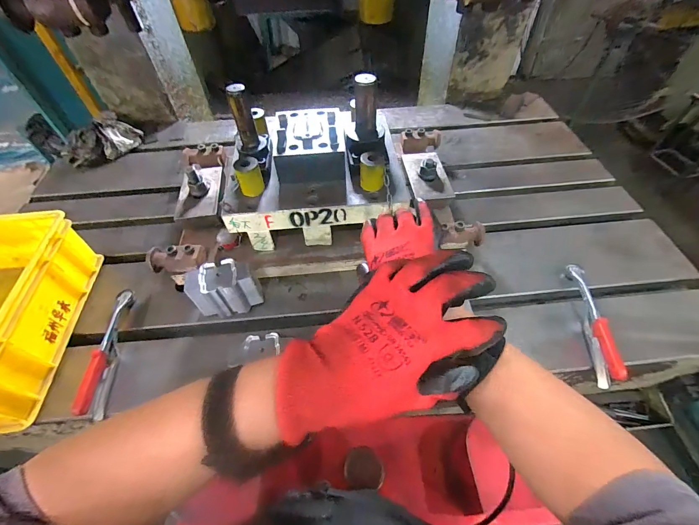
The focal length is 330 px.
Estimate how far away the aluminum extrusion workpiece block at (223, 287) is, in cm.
55.2
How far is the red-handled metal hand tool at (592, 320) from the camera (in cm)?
53.3
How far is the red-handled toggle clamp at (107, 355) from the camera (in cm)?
52.2
